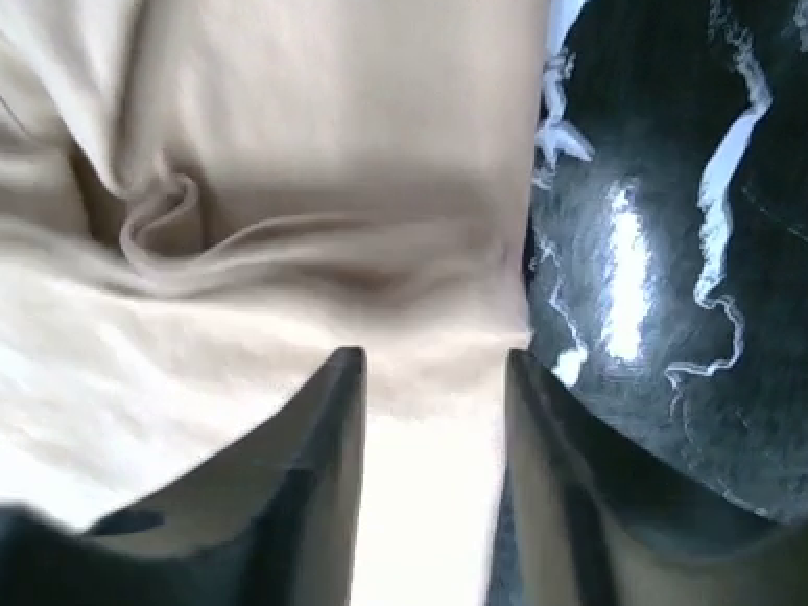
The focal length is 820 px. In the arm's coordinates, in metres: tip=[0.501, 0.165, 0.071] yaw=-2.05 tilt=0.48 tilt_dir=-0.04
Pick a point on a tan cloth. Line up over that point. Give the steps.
Tan cloth: pixel (157, 38)
Where the gripper would land: (483, 246)
Gap right in the picture ≈ -0.074 m
Gap up in the picture ≈ 0.049 m
Picture right, in the arm's axes = (cos(yaw), sin(yaw)) = (cos(-2.05), sin(-2.05)) = (-0.461, -0.887)
Picture up, in the arm's axes = (-sin(yaw), cos(yaw)) = (0.887, -0.461)
Move = gap right * picture right + gap up * picture up = -0.074 * (-0.461, -0.887) + 0.049 * (0.887, -0.461) = (0.078, 0.043) m
Target = tip + move = (0.501, 0.165) + (0.078, 0.043) = (0.579, 0.208) m
Distance to move = sqrt(0.078^2 + 0.043^2) = 0.089 m
Lined up before moving (within 0.02 m)? 0.089 >= 0.02, so no
